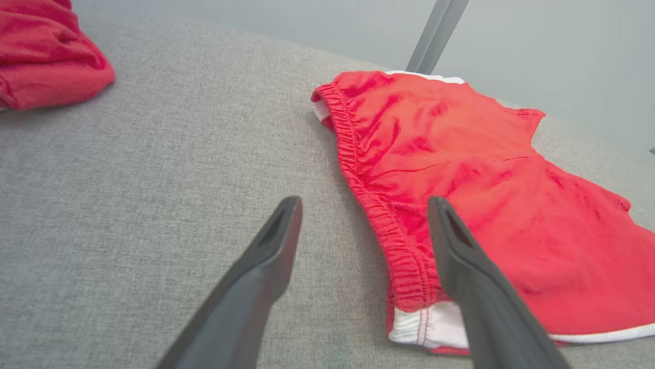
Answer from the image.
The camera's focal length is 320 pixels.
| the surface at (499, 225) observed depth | 22.4 centimeters. |
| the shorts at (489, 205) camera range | 23.2 centimeters. |
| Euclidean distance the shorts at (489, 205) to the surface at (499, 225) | 1.8 centimeters. |
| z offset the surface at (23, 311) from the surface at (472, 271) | 6.5 centimeters. |
